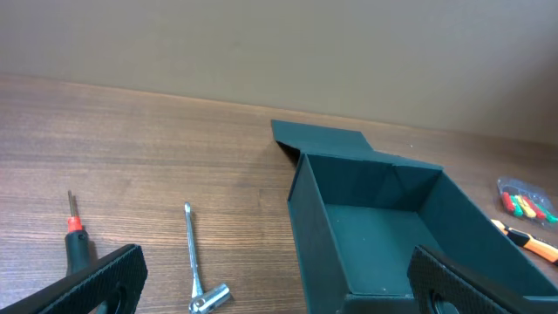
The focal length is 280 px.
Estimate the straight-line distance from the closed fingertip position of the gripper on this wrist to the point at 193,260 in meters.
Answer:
0.207

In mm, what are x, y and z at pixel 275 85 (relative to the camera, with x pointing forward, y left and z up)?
(610, 9, 155)

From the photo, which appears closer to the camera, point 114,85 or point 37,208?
point 37,208

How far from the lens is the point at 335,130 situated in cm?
60.1

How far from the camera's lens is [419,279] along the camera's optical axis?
0.293 ft

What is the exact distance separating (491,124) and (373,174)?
615mm

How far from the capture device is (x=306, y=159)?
12.67 inches

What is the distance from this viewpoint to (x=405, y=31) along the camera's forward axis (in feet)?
1.907

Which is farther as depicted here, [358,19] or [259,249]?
[358,19]

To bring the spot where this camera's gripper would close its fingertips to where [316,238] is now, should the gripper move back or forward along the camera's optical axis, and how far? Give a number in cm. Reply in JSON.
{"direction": "forward", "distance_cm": 17.1}

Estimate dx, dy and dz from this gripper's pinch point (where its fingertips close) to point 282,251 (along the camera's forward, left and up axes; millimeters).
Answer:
(216, -5, -69)

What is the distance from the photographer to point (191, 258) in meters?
0.274

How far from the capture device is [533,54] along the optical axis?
65.5 cm

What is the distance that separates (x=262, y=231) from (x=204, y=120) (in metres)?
0.272

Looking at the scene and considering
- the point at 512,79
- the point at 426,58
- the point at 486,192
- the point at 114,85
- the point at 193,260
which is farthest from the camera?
the point at 512,79

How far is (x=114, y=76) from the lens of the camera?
1.804 feet

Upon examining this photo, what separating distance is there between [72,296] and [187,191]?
0.302 metres

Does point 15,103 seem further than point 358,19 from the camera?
No

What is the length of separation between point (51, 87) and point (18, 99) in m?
0.066

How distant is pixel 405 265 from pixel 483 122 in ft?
2.060

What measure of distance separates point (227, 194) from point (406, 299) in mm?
238

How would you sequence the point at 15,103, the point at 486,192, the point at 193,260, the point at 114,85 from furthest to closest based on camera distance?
the point at 114,85 > the point at 486,192 > the point at 15,103 > the point at 193,260

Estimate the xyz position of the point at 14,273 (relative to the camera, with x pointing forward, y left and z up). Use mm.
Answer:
(235, 222, -97)

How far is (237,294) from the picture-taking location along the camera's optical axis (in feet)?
0.852

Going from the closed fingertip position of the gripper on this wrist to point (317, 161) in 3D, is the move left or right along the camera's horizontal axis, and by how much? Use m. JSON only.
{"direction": "right", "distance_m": 0.048}

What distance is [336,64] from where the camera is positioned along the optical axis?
60.2cm

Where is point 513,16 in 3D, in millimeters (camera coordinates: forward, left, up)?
(594, -496, 300)
